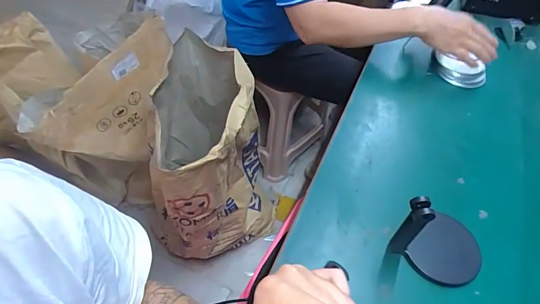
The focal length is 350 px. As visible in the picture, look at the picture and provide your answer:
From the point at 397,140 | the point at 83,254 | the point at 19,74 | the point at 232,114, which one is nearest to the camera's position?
the point at 83,254

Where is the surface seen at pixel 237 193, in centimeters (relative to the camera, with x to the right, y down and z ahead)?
(-9.5, 12.0, 101.9)

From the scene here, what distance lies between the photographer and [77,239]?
24.0 centimetres

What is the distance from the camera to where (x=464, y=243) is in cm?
46.1

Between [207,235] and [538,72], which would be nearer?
[538,72]

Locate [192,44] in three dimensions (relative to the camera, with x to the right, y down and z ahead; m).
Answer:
(-0.198, -0.275, 0.895)

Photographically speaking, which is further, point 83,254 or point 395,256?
point 395,256

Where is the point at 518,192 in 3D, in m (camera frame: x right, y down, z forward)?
(0.378, 0.062, 0.532)

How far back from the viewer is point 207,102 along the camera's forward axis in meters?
1.020

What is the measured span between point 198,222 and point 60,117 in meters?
0.396

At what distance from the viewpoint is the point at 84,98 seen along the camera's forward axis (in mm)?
820

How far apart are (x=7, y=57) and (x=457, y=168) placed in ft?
3.579

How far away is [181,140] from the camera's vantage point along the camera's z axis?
1098 millimetres

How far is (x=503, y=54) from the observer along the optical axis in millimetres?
774

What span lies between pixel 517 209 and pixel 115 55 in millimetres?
864

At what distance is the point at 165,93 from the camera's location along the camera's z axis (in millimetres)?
980

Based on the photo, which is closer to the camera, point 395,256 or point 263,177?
point 395,256

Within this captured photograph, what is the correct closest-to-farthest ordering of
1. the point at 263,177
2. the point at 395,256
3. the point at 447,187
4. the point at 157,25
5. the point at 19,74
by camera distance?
the point at 395,256 → the point at 447,187 → the point at 157,25 → the point at 19,74 → the point at 263,177

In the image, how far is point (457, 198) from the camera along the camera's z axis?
1.705ft

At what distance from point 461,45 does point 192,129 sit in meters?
0.754

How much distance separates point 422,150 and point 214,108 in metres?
0.624

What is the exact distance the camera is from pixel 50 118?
0.787 metres

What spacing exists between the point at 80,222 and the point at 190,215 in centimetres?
56.7
